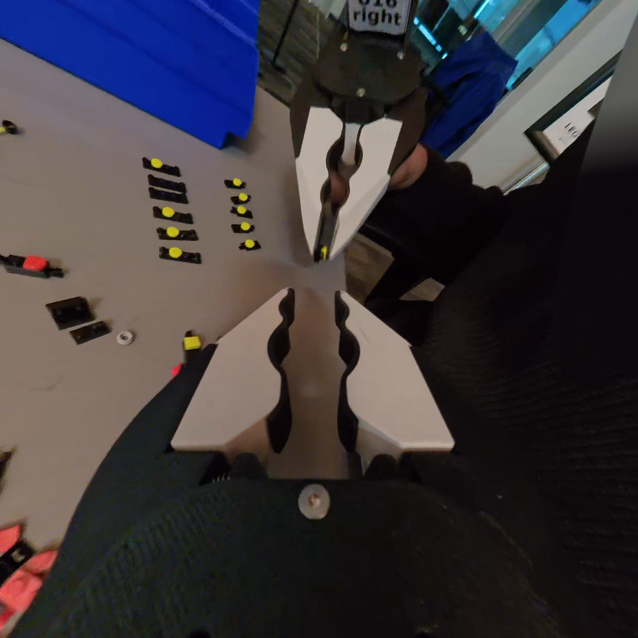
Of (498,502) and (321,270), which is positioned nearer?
(498,502)

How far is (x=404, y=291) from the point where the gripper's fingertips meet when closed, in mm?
305

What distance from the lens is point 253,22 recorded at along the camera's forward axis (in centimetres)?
34.2

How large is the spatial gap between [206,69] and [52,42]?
0.116 metres

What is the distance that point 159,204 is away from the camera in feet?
0.721

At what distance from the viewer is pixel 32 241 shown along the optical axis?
15.9cm

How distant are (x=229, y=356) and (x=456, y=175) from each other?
0.326m

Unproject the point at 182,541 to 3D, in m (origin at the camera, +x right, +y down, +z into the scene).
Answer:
(-0.023, 0.037, 0.045)

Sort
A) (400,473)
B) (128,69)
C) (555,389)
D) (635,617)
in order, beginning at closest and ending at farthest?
(400,473)
(635,617)
(555,389)
(128,69)

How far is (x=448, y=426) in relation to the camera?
68 millimetres

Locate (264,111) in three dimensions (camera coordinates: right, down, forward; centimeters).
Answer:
(-8.0, -30.7, 39.6)

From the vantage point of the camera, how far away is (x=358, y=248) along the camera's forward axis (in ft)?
5.713

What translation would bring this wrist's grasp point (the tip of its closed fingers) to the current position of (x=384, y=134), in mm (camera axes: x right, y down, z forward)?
(43, -107, 23)

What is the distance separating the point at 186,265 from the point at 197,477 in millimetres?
185

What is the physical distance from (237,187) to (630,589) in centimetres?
37.6

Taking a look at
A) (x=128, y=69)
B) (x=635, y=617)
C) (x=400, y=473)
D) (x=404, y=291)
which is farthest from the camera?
(x=404, y=291)

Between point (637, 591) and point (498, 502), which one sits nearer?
point (498, 502)

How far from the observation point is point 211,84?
0.790 feet

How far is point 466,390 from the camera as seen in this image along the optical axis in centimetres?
20.2

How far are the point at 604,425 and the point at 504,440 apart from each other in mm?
50

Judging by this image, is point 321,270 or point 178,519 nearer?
point 178,519

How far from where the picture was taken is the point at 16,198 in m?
0.165

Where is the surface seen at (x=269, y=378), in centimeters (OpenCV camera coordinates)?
(-1.5, 1.8, 8.1)

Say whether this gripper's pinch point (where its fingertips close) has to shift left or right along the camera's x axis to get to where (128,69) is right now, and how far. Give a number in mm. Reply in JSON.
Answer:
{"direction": "left", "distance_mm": 163}

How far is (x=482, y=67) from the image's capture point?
60.22 inches

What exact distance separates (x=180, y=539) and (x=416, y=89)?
251 mm

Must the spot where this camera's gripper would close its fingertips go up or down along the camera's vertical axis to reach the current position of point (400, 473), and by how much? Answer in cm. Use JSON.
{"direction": "down", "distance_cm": 5.2}
